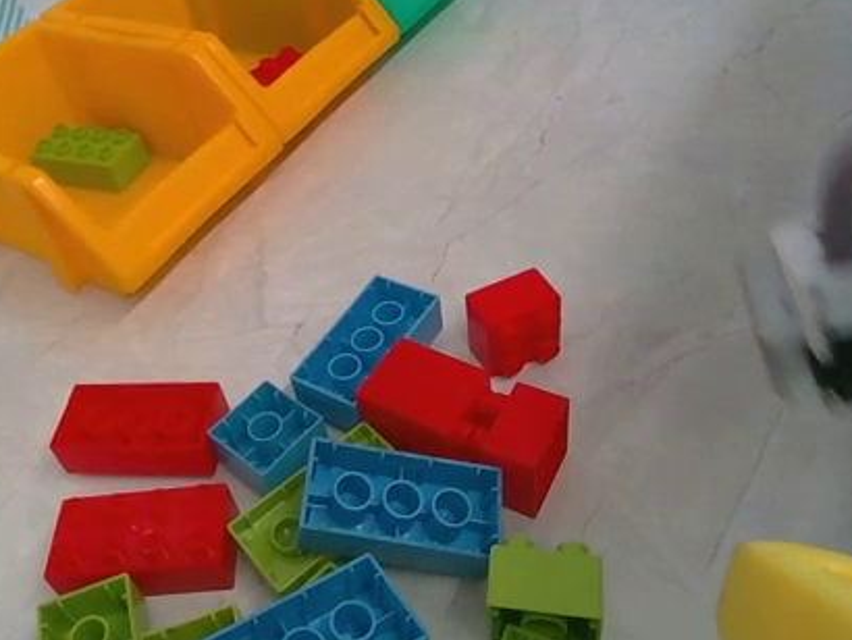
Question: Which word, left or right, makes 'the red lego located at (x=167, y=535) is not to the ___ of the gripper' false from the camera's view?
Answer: left

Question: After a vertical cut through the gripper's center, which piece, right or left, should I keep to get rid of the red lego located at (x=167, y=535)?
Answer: right

